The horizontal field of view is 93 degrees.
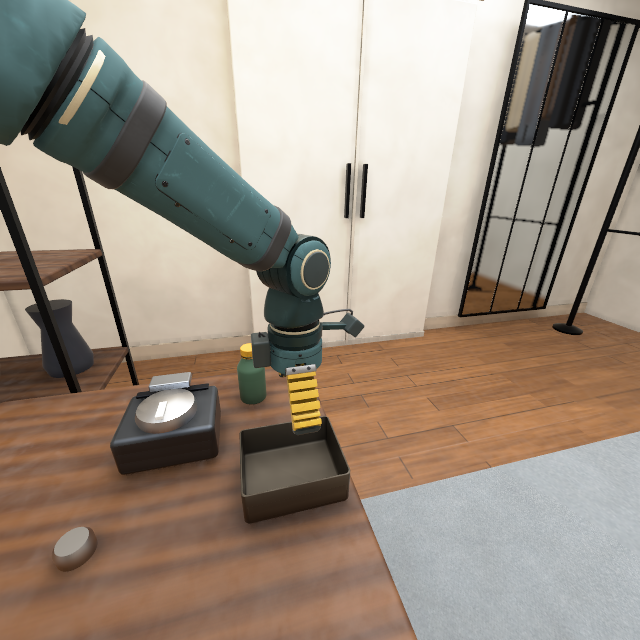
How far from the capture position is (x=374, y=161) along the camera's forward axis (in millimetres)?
2107

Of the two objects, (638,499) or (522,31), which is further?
(522,31)

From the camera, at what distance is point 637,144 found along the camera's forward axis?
2.337 meters

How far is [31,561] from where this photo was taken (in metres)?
0.392

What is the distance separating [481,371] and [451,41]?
2223 mm

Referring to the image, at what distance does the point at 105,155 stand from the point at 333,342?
243.4 cm

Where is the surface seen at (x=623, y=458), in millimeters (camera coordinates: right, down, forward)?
(1522, 694, 1524)

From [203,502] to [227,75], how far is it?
7.382 ft

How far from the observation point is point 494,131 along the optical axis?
237.7 cm

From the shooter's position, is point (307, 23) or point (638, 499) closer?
point (638, 499)

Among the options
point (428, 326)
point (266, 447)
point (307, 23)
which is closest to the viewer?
point (266, 447)

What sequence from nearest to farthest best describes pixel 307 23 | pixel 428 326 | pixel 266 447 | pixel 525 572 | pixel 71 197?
pixel 266 447 < pixel 525 572 < pixel 307 23 < pixel 71 197 < pixel 428 326

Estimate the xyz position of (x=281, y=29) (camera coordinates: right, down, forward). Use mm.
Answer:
(-216, -1629, 1704)

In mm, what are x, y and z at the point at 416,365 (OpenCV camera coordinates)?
(745, 351, 2346)

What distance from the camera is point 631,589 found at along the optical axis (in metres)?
1.021

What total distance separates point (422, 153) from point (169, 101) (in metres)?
1.670

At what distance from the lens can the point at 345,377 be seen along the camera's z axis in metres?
2.183

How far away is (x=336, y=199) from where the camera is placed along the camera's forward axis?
2.142 meters

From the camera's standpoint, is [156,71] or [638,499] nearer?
[638,499]

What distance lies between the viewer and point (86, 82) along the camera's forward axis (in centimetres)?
16.1

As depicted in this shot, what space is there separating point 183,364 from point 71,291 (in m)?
0.876

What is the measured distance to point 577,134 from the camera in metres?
2.417

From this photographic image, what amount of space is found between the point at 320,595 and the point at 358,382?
178.9 cm
